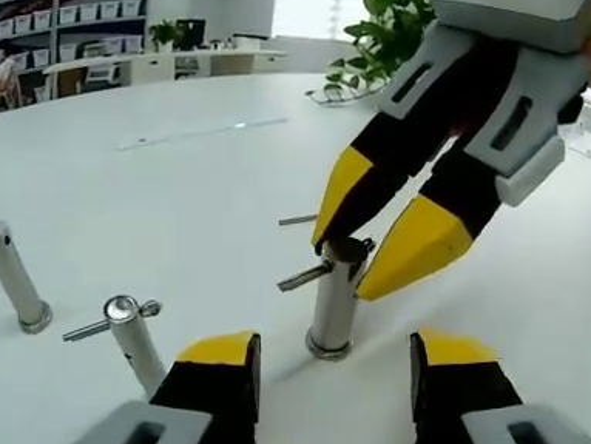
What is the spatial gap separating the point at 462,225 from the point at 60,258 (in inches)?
10.13

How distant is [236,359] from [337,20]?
367.4cm

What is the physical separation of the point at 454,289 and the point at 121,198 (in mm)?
297

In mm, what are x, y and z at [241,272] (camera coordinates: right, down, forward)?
(-36, 33, 213)

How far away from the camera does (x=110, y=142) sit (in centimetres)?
41.3

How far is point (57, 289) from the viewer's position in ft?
0.571

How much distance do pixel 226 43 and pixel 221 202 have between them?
155.05 inches

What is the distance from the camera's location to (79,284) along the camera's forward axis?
7.15 inches

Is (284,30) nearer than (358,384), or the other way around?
(358,384)

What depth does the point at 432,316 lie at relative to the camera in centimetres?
18.3

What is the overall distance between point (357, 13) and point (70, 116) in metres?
3.113

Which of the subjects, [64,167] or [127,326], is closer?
[127,326]

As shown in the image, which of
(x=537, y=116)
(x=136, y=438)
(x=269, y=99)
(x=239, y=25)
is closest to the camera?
(x=136, y=438)

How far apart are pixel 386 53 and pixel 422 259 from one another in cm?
73.3

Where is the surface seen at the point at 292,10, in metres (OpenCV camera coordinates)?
(-0.100, -2.667, 3.502)

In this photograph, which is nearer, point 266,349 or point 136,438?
point 136,438

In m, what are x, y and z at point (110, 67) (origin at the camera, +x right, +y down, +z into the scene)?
(-2.571, -1.992, 3.524)

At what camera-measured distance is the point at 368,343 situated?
0.168m

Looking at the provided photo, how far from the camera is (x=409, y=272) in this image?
0.114 m

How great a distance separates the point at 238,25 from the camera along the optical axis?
447.7cm

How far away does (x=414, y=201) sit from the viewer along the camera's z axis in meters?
0.115

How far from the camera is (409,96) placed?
0.130 meters

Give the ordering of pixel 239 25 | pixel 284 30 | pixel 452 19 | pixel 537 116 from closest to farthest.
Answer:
pixel 537 116, pixel 452 19, pixel 284 30, pixel 239 25
